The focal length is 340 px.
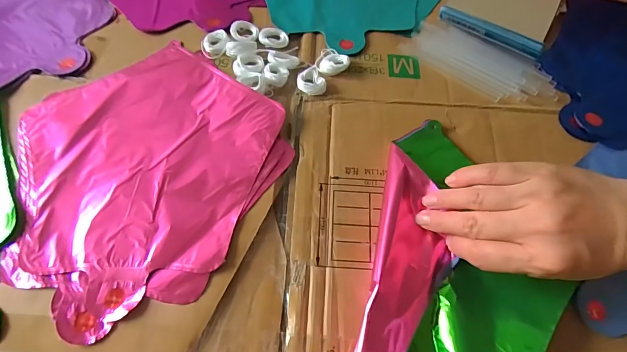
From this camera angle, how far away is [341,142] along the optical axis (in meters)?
0.33

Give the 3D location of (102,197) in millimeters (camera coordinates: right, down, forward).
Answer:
(-186, 19, 303)

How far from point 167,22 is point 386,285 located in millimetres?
370

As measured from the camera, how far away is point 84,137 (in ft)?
1.08

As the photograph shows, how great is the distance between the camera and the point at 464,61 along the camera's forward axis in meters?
0.37

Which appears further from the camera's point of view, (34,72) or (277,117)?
(34,72)

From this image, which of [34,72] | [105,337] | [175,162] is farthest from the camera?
[34,72]

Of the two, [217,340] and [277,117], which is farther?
[277,117]

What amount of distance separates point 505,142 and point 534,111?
0.05 m

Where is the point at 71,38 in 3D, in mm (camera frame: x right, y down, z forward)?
(-266, -151, 378)

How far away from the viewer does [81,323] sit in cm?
25.8

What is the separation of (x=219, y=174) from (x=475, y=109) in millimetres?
260

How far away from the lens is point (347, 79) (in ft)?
1.19

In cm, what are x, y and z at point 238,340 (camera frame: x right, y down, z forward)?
(-5.7, 12.5, 26.2)

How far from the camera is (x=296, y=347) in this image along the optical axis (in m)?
0.26

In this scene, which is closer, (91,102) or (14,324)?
(14,324)

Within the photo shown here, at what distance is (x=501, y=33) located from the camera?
14.61 inches

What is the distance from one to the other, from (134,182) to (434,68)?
32.1 centimetres

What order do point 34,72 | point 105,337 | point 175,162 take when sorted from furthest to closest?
point 34,72 → point 175,162 → point 105,337

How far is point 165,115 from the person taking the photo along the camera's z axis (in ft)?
1.11

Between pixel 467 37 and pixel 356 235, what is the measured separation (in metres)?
0.26

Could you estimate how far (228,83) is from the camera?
345 mm

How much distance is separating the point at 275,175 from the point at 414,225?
0.13 m
